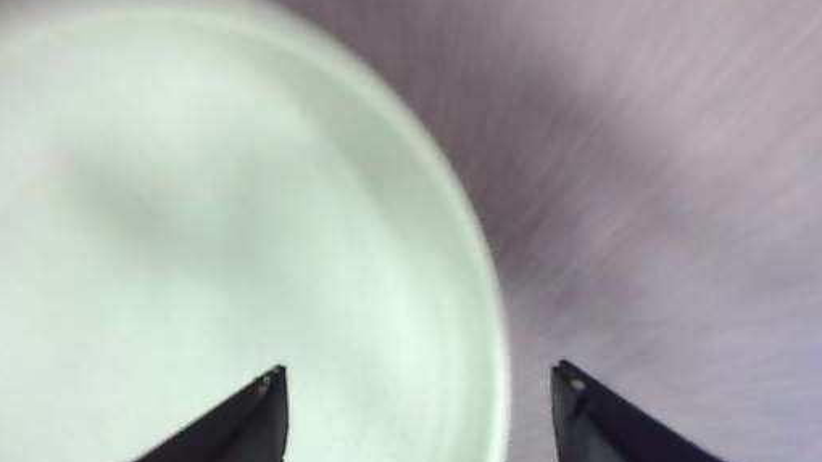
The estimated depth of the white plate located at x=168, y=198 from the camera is 22.0 cm.
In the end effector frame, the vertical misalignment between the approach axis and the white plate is 0.6 cm up.
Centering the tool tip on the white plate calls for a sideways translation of 7.6 cm left.
